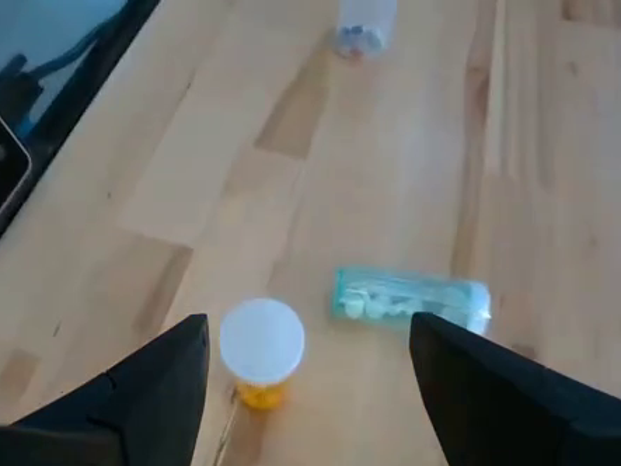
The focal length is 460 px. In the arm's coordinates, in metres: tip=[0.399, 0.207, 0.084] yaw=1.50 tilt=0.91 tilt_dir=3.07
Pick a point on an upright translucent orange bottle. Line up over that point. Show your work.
Upright translucent orange bottle: at (264, 348)
Where the gripper would land: (302, 412)
Error right in the image ≈ -0.014 m
Error up in the image ≈ 0.006 m
Image right, in the arm's axes = (cos(yaw), sin(yaw)) = (cos(1.50), sin(1.50)) = (0.071, 0.997)
Image up, in the arm's axes = (-sin(yaw), cos(yaw)) = (-0.997, 0.071)
Move = error right × image right + error up × image up = -0.014 × (0.071, 0.997) + 0.006 × (-0.997, 0.071) = (-0.007, -0.014) m
New position = tip + move = (0.399, 0.207) + (-0.007, -0.014) = (0.392, 0.193) m
Length of the move = √((-0.007)² + (-0.014)²) = 0.016 m
Lined up before the move (within 0.02 m)? 0.016 < 0.02, so yes
